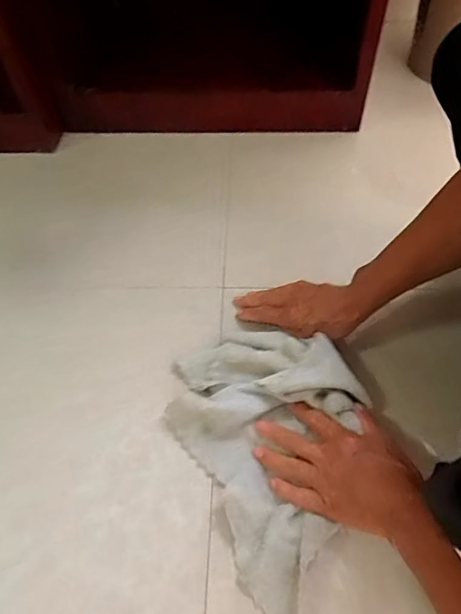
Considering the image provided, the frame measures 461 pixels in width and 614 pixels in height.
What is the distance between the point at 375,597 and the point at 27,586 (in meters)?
0.310

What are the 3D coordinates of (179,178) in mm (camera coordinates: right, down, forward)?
(-97, -242, 871)

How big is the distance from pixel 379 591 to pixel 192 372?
0.275 meters

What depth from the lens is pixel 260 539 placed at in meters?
0.449

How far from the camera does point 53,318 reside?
0.603 m

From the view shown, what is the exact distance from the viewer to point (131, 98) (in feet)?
2.681

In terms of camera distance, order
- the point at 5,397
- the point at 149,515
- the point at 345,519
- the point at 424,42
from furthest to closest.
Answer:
the point at 424,42 → the point at 5,397 → the point at 149,515 → the point at 345,519

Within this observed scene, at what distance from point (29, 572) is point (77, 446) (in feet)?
0.393

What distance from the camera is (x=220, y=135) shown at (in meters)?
0.854

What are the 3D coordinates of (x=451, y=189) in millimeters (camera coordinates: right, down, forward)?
(191, -103, 406)

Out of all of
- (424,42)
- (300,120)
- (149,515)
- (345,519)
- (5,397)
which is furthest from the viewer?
(424,42)

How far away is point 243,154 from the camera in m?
0.871

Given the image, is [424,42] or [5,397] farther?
[424,42]

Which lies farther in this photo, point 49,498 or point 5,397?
point 5,397

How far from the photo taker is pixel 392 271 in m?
0.471

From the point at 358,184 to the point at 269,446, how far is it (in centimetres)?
61.1

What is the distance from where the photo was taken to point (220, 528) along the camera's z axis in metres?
0.466

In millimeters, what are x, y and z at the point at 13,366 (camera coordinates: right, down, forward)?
(-262, 70, 567)

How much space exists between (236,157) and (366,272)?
1.513ft

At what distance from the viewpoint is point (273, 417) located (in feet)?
1.686

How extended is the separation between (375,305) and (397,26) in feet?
2.773

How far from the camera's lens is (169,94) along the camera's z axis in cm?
82.9
